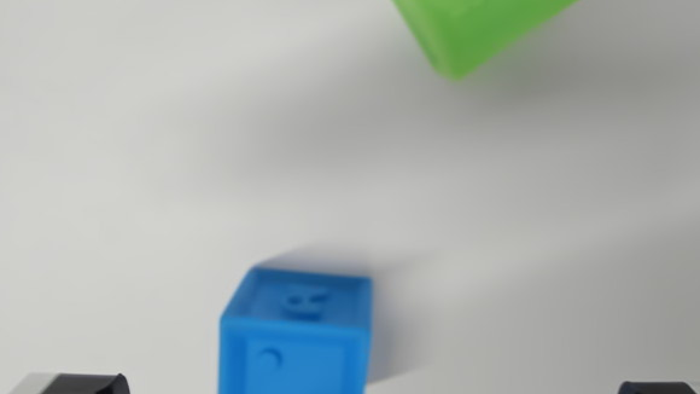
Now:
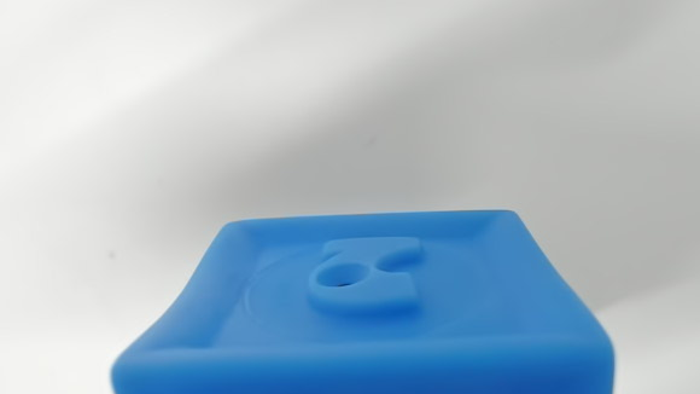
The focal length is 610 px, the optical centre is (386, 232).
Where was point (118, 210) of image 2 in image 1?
[164, 271]
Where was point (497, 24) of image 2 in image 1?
[382, 201]
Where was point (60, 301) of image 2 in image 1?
[121, 317]
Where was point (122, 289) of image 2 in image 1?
[158, 314]
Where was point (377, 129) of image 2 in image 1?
[313, 245]
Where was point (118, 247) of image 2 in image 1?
[160, 291]
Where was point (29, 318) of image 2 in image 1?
[100, 325]
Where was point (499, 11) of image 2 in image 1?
[383, 195]
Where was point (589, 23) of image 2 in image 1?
[429, 207]
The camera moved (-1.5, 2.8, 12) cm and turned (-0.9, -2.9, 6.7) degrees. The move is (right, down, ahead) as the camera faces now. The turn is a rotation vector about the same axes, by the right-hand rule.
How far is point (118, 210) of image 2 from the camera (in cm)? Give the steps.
Match in image 1: (164, 271)
Lens distortion: small
Without the rotation = (164, 271) rotated by (0.9, 2.9, -6.7) degrees = (204, 284)
Disparity in x = 204 - 118 = 86 px
Pixels from centre = 204 - 386 = -182 px
Depth = (focal length * move right - pixels from centre * move ahead) / disparity = (610 * (-1.5) - (-182) * 12) / 86 = (-915 - (-2184)) / 86 = 1269 / 86 = 14.8 cm
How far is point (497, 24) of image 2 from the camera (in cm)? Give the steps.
Match in image 1: (382, 201)
Lens distortion: small
Without the rotation = (382, 201) rotated by (0.9, 2.9, -6.7) degrees = (409, 190)
Disparity in y = 190 - 24 = 166 px
Pixels from centre = 190 - 232 = -42 px
Depth = (focal length * move down - pixels from centre * move ahead) / disparity = (610 * 2.8 - (-42) * 12) / 166 = (1708 - (-504)) / 166 = 2212 / 166 = 13.3 cm
